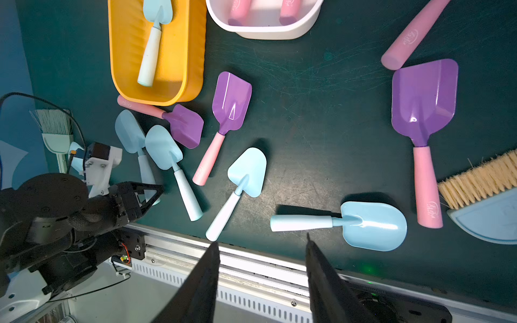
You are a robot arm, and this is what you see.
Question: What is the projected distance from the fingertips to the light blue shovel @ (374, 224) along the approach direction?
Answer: 142 mm

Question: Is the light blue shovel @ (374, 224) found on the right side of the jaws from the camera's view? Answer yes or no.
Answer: Yes

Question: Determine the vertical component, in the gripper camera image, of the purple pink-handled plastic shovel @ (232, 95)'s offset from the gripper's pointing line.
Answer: Up 30 mm

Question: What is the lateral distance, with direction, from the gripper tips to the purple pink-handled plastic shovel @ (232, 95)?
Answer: Left 48 mm

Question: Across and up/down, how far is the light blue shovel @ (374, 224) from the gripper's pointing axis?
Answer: Right 176 mm, then down 128 mm

